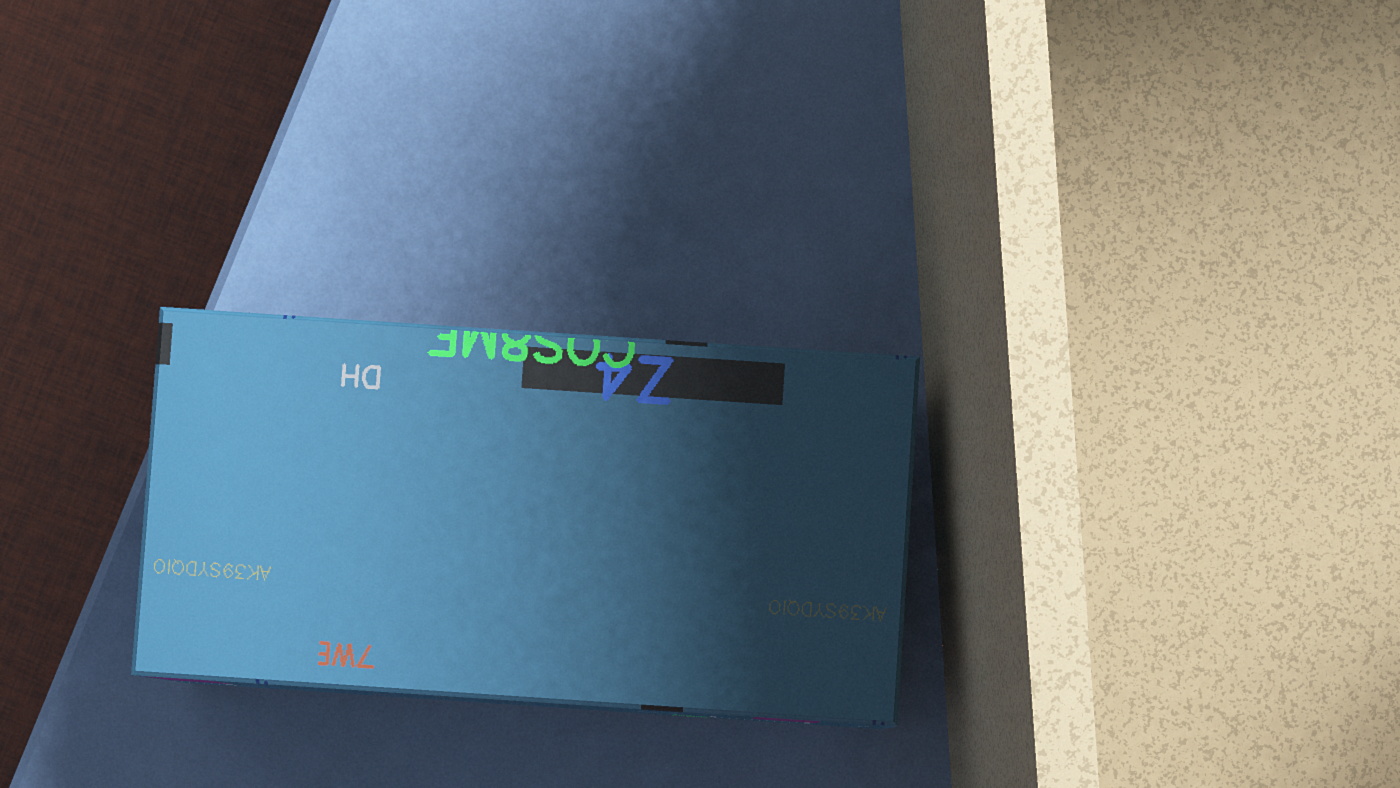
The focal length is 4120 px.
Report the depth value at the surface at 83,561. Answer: 57.8 inches
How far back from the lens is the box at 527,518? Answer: 28.1 inches
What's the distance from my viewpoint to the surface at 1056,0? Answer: 31.2 inches
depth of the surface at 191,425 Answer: 28.1 inches
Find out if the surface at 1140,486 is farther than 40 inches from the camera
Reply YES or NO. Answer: NO
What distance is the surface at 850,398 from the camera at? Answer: 28.1 inches
